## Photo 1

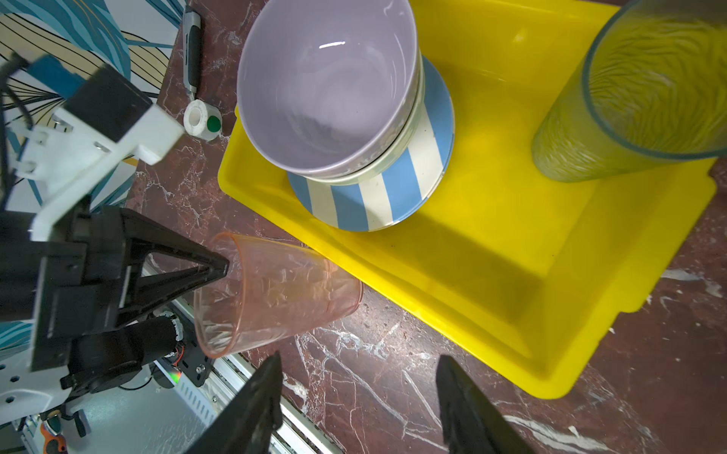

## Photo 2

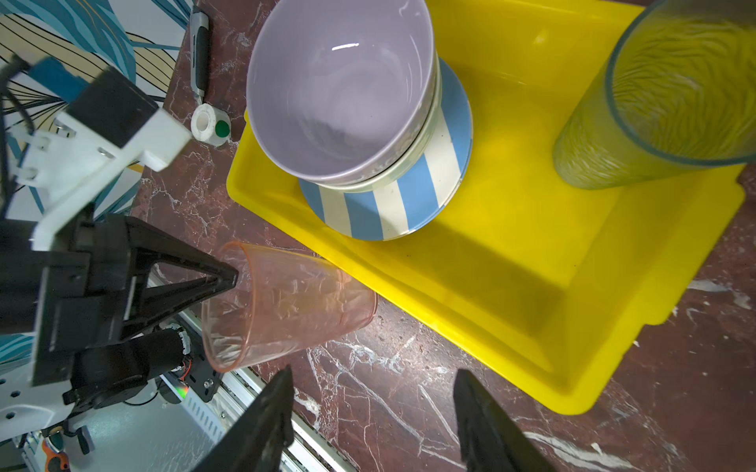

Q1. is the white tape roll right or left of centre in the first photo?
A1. Left.

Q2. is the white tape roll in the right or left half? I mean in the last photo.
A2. Left.

